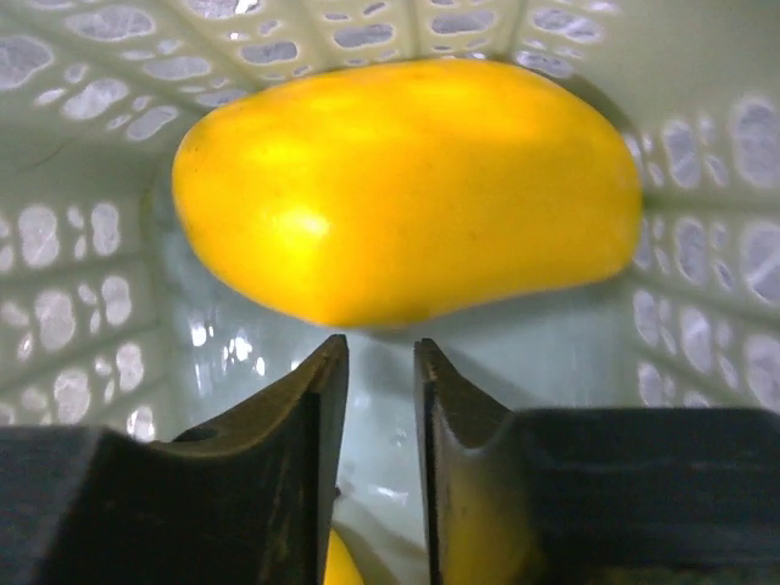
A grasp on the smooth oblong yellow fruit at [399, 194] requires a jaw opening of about 6.2 centimeters.
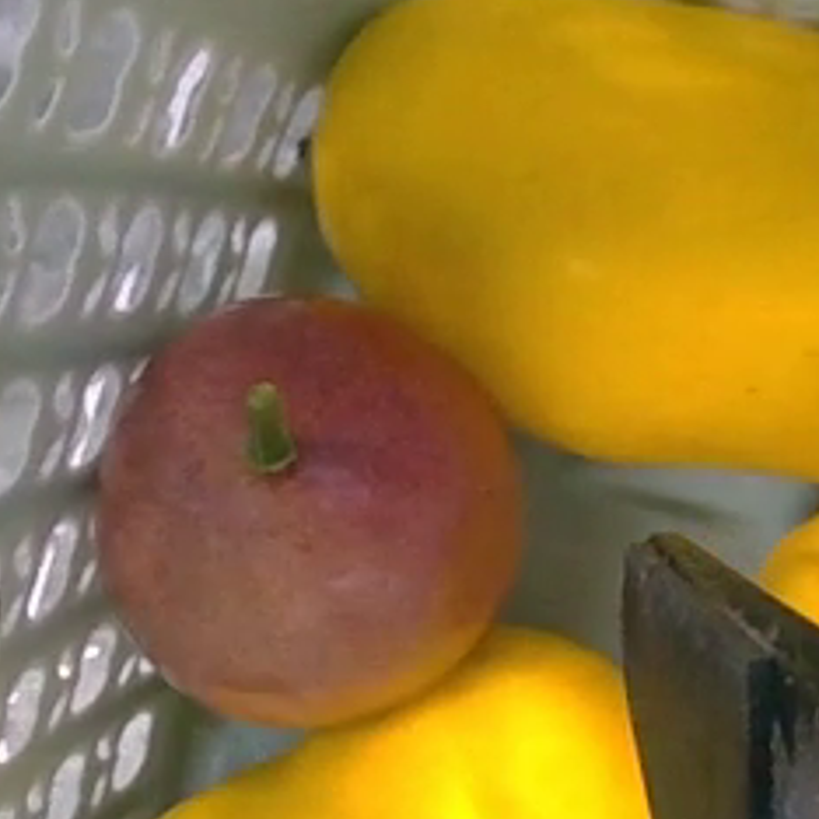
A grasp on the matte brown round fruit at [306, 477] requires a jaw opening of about 5.6 centimeters.
